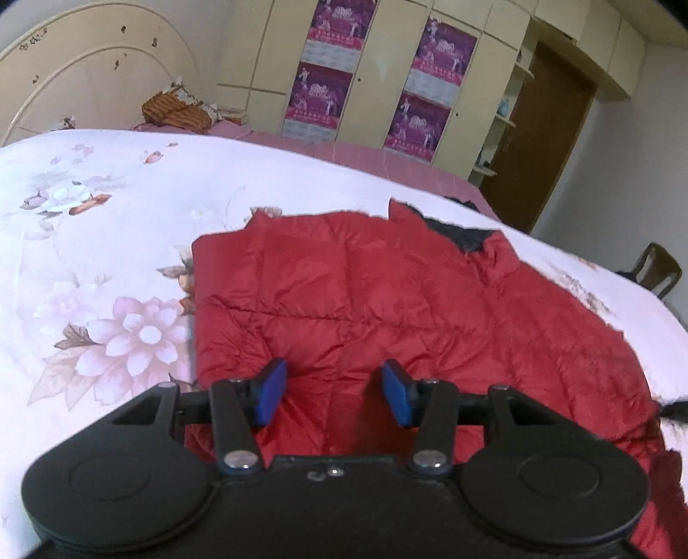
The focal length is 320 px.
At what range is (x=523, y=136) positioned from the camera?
2360 millimetres

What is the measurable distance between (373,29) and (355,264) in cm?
224.0

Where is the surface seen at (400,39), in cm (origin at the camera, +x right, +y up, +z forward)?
(41.9, 170.8, 165.1)

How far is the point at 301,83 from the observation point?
74.26 inches

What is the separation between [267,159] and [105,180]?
221 mm

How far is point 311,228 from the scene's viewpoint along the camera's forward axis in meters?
0.265

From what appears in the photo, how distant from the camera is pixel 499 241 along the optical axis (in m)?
0.372

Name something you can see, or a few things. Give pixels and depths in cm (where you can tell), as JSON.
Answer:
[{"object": "brown door", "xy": [546, 142], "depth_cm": 235.6}, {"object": "chair", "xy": [658, 269]}, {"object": "cream headboard", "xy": [86, 78]}, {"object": "floral white bedspread", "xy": [107, 241], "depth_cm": 20.1}]

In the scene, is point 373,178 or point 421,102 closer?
point 373,178

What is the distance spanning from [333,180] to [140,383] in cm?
35.7

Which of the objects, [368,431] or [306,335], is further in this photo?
[306,335]

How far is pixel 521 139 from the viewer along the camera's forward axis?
2.382 meters

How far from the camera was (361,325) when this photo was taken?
0.192 metres

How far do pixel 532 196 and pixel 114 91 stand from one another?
11.280ft

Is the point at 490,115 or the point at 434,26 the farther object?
the point at 490,115

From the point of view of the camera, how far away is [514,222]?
2.913 metres

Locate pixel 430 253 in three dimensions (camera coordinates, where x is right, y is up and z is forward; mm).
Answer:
(85, 35, 290)

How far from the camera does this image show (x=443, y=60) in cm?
172.0
